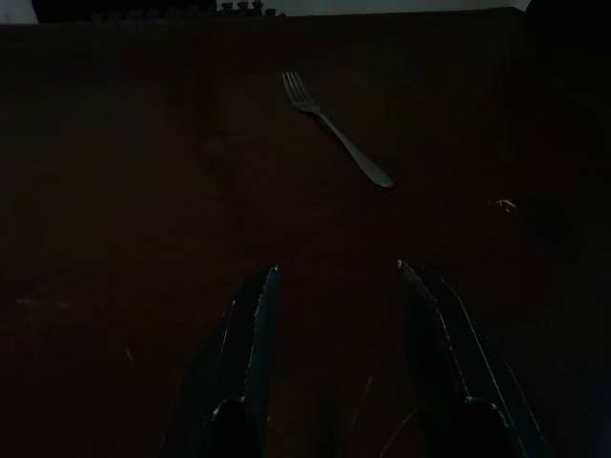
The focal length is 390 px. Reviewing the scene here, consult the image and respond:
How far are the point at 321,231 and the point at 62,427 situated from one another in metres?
0.165

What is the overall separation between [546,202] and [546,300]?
0.355 ft

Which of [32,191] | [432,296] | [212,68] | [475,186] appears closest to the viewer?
[432,296]

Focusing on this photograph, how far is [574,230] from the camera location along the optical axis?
290 mm

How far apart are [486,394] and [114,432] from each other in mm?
154

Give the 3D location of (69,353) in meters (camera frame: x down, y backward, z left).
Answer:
(0.058, -0.179, 0.111)

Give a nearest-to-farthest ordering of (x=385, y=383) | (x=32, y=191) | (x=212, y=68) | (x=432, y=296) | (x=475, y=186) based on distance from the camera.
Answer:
(x=432, y=296), (x=385, y=383), (x=32, y=191), (x=475, y=186), (x=212, y=68)

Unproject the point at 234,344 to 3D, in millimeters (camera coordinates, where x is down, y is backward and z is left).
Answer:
(23, -75, 14)

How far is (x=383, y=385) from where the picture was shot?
18.6 centimetres

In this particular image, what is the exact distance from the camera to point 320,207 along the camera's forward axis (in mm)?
270

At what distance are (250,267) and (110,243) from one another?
0.082m

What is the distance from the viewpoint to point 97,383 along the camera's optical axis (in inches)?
6.75

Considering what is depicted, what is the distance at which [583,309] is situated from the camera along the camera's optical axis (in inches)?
9.29

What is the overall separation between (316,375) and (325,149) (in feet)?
0.631

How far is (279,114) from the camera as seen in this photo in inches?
13.87

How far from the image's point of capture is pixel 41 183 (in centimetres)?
25.1

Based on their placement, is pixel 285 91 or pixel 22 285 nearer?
pixel 22 285

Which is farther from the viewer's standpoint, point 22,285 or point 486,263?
point 486,263

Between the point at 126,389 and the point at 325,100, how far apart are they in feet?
0.999

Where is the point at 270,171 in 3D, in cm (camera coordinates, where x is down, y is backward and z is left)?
(-4.3, -29.2, 2.8)

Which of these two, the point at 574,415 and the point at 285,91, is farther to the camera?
the point at 285,91

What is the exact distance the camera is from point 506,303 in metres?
0.231

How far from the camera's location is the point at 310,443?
0.539 ft
